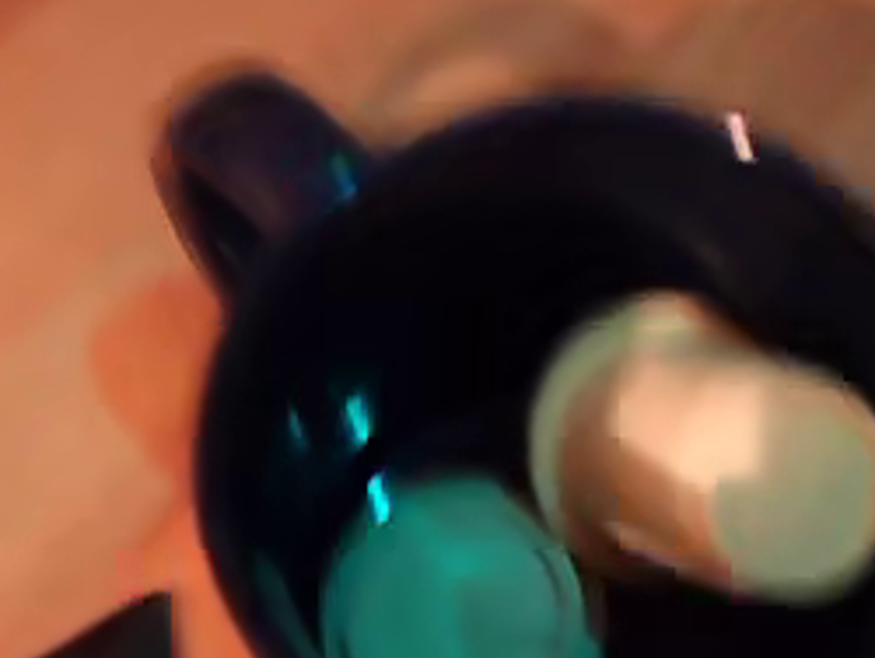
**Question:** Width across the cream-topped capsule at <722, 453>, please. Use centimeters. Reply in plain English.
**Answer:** Approximately 2.9 centimetres.

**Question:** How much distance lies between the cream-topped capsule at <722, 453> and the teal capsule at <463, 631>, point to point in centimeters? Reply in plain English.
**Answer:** Roughly 4.5 centimetres.

